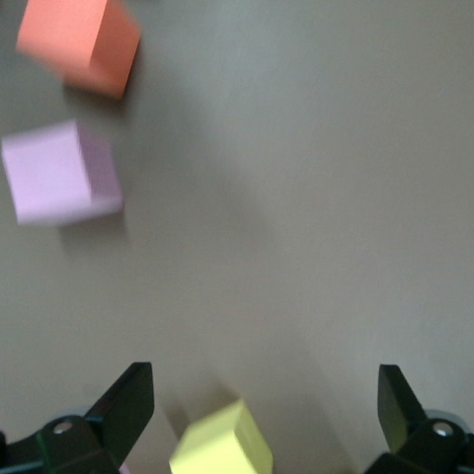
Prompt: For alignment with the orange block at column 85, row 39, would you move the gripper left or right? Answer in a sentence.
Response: In the photo, the orange block at column 85, row 39 is found to the left of the gripper.

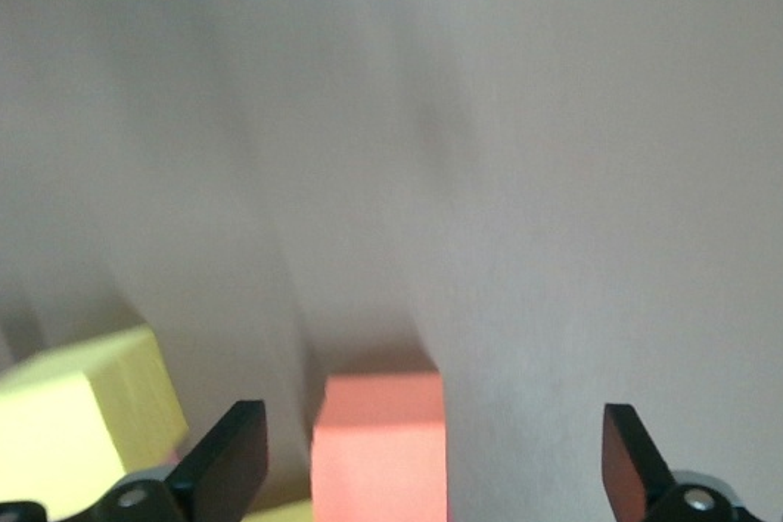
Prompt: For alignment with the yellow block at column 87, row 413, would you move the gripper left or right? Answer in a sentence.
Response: In the photo, the yellow block at column 87, row 413 is found to the left of the gripper.

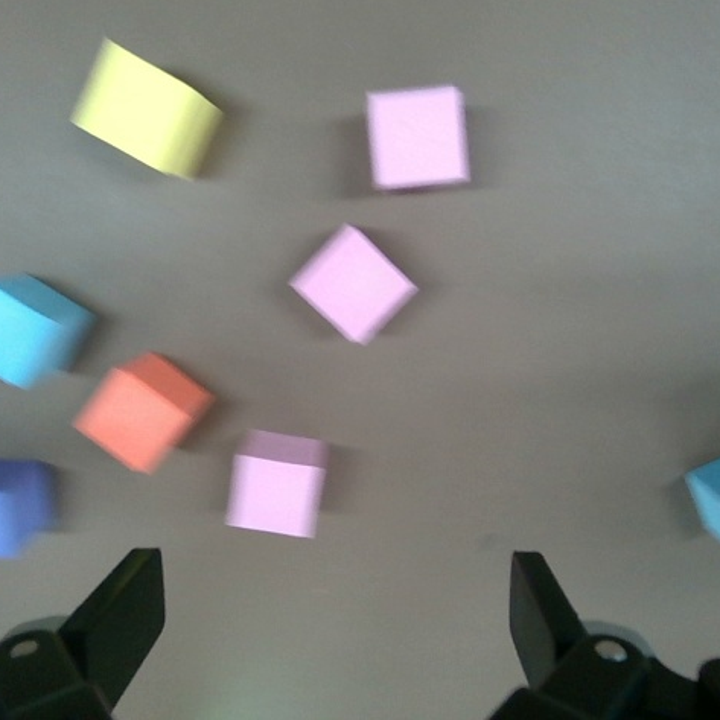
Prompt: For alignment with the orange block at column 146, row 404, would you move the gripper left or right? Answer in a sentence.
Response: In the photo, the orange block at column 146, row 404 is found to the left of the gripper.

